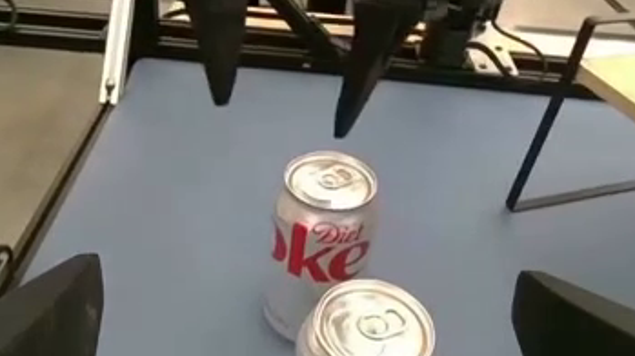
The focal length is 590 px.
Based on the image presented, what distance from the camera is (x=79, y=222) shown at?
467 millimetres

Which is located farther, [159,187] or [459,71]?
[459,71]

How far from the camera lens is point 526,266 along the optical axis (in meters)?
0.493

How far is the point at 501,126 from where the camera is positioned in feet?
2.179

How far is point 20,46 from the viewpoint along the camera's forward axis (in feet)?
2.318

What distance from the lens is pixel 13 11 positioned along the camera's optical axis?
71.9cm

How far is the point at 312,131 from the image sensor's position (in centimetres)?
61.4

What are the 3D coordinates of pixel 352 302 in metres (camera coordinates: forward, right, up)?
(0.276, 0.016, -0.058)

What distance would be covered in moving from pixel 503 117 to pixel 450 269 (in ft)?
0.872

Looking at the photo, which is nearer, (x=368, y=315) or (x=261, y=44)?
(x=368, y=315)

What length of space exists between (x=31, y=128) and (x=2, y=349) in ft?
6.856

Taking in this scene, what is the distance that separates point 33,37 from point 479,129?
54.0 centimetres

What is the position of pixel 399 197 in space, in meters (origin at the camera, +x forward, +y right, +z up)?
(0.545, 0.073, -0.018)

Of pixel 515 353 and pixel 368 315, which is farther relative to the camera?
pixel 515 353

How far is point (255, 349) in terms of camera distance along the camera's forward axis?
0.392 m

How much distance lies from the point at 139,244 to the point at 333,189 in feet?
0.632

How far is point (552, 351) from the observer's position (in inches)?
3.88

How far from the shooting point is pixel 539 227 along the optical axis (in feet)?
1.748

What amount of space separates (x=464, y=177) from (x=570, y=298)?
498 millimetres

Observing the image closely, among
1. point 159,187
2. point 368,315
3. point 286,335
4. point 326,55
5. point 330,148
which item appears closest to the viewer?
point 368,315

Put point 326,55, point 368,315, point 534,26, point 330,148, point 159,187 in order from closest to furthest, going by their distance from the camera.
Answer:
point 368,315, point 159,187, point 330,148, point 326,55, point 534,26

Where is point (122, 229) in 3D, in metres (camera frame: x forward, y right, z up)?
(0.467, -0.159, -0.042)

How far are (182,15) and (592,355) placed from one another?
751 millimetres
